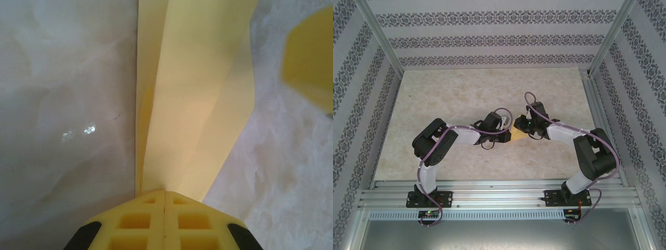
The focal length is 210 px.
find the forward offset of the paper near (197, 104) from the fingertips along the gripper's axis
Round it. about 4 cm
What is the up/down distance the TCP must travel in the tool frame to align with the paper near (197, 104)? Round it. up: 3 cm
how much left or right till im lined up with the paper near (197, 104)
Round it. right: 2 cm
